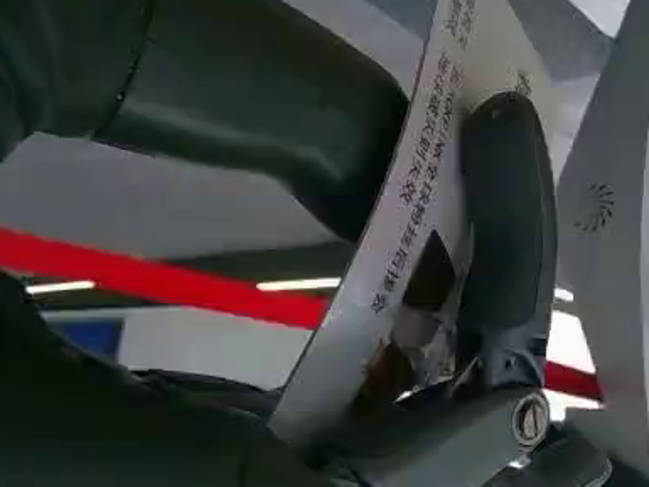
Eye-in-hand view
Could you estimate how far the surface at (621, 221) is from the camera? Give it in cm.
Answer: The surface at (621, 221) sits about 117.7 centimeters away.
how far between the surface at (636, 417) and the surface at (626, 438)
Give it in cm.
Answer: 4.0 centimeters
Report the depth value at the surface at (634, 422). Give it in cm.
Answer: That's 108.7 centimeters.
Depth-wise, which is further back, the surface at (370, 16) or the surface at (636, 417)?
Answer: The surface at (370, 16), I'd say.
